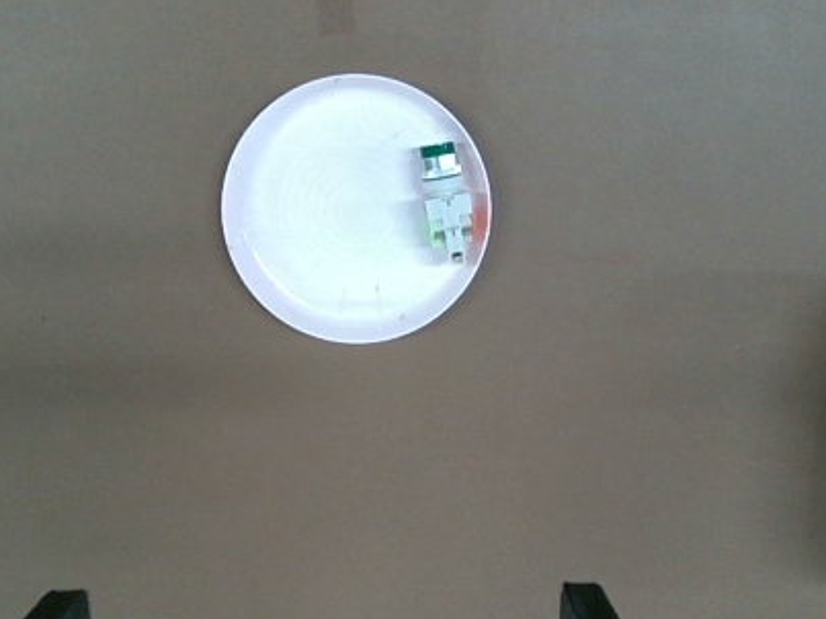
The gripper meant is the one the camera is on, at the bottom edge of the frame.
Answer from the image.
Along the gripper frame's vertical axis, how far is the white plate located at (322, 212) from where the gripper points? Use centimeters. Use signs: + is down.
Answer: -9.0
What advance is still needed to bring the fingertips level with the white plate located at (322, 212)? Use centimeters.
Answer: 40.4
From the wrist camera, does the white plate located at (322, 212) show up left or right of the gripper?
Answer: left
